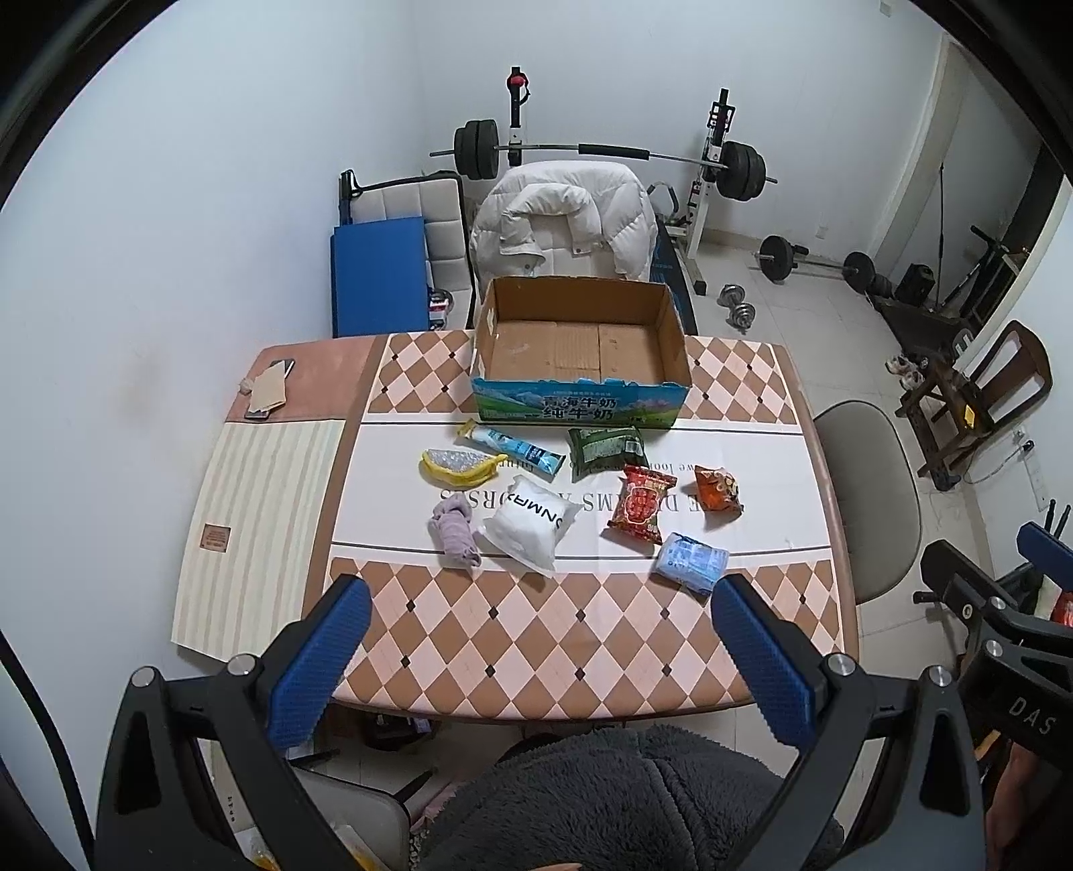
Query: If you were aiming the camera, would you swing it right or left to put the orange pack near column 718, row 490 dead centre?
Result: right
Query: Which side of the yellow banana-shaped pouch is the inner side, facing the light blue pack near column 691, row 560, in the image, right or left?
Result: right
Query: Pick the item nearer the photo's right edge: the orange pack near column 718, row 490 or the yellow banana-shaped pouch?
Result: the orange pack
